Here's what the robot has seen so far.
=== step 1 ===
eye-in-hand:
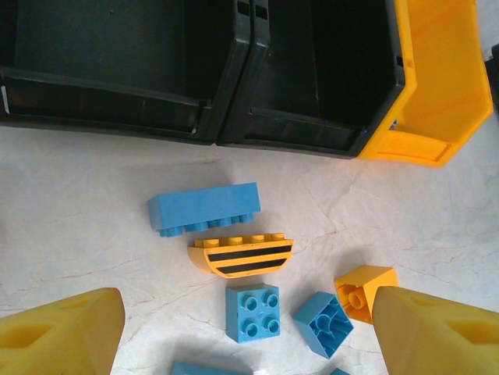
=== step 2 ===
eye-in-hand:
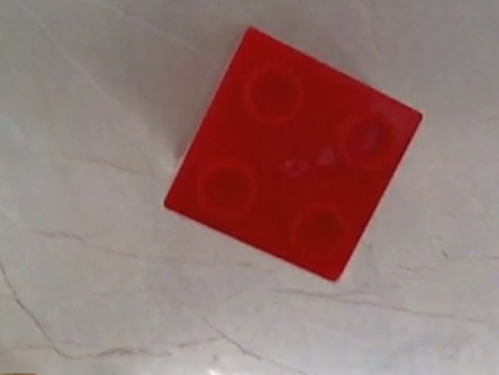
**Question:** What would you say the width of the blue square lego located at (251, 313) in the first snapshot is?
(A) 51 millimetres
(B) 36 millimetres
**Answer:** B

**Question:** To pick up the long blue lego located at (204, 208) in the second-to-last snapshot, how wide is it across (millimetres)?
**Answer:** 24 millimetres

